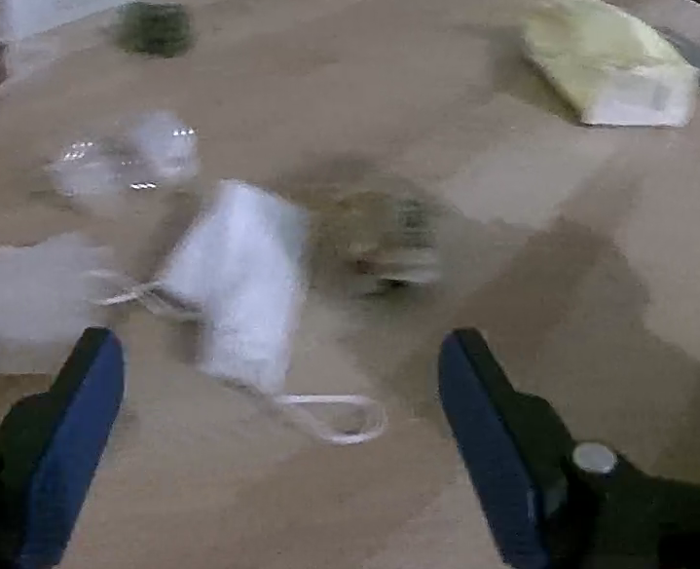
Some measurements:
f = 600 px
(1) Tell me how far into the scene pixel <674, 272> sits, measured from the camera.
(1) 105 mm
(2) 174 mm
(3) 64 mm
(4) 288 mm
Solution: (4)
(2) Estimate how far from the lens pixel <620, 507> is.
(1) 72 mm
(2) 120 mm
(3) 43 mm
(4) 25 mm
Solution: (1)
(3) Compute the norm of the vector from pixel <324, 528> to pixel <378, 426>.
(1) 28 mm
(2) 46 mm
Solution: (2)
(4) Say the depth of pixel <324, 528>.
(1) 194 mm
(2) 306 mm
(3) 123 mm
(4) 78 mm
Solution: (1)
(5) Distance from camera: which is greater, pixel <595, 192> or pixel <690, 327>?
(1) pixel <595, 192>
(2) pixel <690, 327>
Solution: (1)
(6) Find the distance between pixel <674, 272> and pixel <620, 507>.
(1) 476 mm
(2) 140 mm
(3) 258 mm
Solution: (3)
